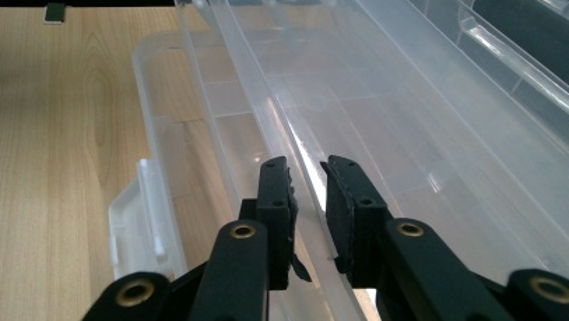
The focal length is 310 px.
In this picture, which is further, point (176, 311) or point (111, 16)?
point (111, 16)

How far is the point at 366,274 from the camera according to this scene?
7.6 cm

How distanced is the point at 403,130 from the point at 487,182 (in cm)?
6.7

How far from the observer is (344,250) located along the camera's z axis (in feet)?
0.26

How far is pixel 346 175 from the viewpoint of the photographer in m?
0.09

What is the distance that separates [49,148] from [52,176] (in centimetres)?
3.5

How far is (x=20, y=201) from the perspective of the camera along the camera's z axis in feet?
0.82

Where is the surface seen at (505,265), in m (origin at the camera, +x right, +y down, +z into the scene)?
(0.136, 0.065, 0.186)

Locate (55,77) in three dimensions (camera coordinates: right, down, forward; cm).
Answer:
(-26.1, -9.5, 34.1)

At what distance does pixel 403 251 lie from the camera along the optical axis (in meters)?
0.06

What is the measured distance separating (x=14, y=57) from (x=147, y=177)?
1.065 feet

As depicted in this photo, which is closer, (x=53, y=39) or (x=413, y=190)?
(x=413, y=190)

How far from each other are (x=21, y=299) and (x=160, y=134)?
153 millimetres

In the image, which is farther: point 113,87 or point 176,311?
point 113,87

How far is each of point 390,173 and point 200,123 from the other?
0.21 metres

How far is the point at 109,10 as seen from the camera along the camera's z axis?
17.30 inches

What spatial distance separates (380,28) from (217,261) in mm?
272

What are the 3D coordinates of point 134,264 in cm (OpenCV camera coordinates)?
(-8.8, 6.1, 17.7)

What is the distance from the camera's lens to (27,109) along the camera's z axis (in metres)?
0.31

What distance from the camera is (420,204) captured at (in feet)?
0.69

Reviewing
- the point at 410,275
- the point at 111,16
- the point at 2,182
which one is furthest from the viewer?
the point at 111,16

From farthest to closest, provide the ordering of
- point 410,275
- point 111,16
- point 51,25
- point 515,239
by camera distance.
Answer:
1. point 111,16
2. point 51,25
3. point 515,239
4. point 410,275

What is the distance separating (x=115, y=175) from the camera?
0.28 metres
